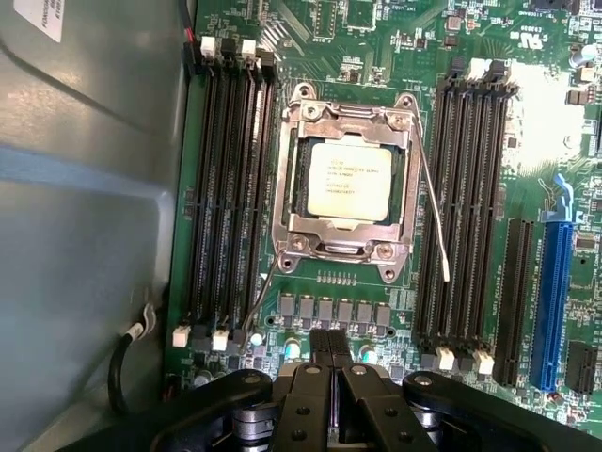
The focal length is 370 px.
Input: When you look at this picture and think about how far things are from the camera, which would you say is nearer, pixel x=96, y=315 or pixel x=379, y=86?
Output: pixel x=96, y=315
Input: What's the distance from my viewpoint to pixel x=208, y=192? Give it in mm.
Output: 202 millimetres
Input: depth check: pixel x=384, y=393 beyond pixel x=270, y=323? (yes/no)
Output: no
Input: From pixel x=113, y=370, how far is pixel x=384, y=393? Give it in mm.
Output: 116 millimetres
Input: Estimate the real-world distance between pixel x=270, y=323 and pixel x=154, y=250. Give it in mm.
Output: 73 millimetres
